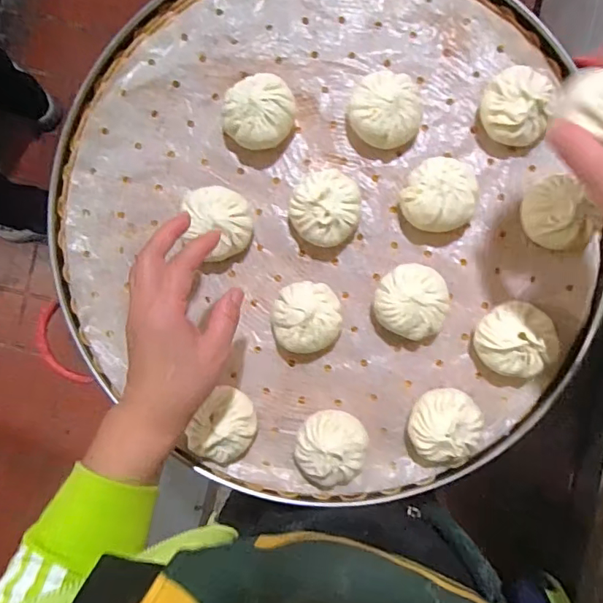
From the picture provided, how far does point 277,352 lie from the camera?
479mm

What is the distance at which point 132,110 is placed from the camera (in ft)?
1.57

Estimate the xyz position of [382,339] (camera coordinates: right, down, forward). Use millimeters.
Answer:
(80, 37, 472)

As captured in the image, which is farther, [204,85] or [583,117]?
[204,85]

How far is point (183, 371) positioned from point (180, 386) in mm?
10

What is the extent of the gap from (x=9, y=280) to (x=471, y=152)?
1.33m

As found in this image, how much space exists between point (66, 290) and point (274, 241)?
0.696 feet

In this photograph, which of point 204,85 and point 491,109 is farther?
point 204,85

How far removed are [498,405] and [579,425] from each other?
6.72 inches

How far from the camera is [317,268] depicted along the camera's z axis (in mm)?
478

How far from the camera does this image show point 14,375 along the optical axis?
1454 millimetres

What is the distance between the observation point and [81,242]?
0.49 m

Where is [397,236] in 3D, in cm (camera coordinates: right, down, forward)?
(9.4, -6.3, 46.9)

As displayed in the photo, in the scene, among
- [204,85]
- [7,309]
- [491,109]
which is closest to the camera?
[491,109]

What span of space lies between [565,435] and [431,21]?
484mm

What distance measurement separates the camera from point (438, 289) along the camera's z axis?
16.96 inches

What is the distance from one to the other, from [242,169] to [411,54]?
197mm

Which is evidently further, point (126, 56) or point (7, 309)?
point (7, 309)

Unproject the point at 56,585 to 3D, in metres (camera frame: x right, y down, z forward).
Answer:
(-0.152, 0.176, 0.313)

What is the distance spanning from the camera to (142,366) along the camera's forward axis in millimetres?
349

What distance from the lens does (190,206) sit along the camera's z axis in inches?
17.45

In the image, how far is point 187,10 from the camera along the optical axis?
0.47 m

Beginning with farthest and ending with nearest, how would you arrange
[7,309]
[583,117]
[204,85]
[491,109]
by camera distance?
[7,309] → [204,85] → [491,109] → [583,117]
